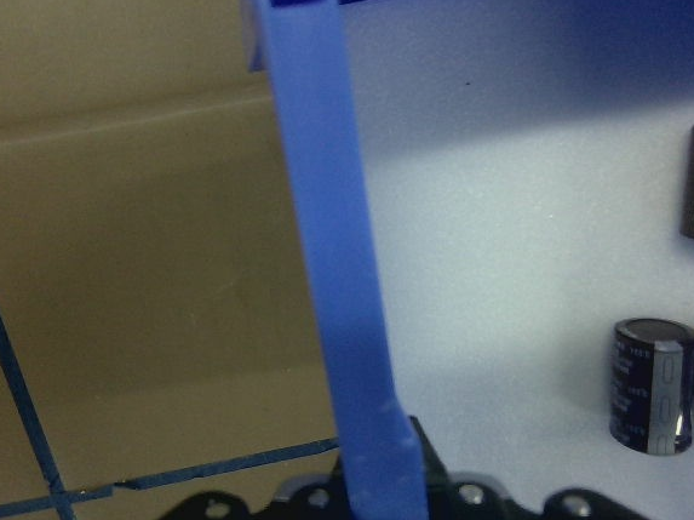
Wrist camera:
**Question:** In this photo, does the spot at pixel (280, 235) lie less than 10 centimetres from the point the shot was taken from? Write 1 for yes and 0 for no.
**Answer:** 0

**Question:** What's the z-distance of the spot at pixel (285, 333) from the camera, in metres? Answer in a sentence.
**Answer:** The depth of the spot at pixel (285, 333) is 0.356 metres.

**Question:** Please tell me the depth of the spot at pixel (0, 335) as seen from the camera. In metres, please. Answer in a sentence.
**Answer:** Looking through the camera, the spot at pixel (0, 335) is about 0.336 metres away.

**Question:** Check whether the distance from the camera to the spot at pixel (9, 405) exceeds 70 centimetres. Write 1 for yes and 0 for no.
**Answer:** 0

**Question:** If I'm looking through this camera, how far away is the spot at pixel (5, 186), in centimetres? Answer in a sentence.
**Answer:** The distance from the camera to the spot at pixel (5, 186) is 31.2 centimetres.

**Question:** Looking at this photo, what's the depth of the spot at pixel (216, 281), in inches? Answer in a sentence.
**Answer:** Along the camera's viewing axis, the spot at pixel (216, 281) is 13.4 inches out.

